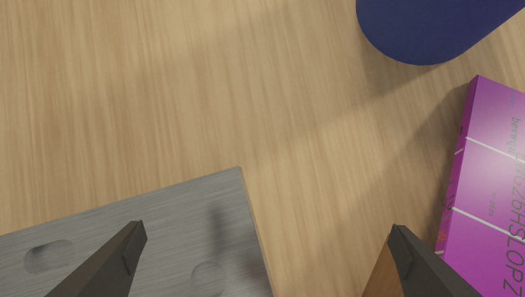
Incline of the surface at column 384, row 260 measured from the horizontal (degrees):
90
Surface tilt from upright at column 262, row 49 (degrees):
90
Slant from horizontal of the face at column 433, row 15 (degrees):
90
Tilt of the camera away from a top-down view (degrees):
9
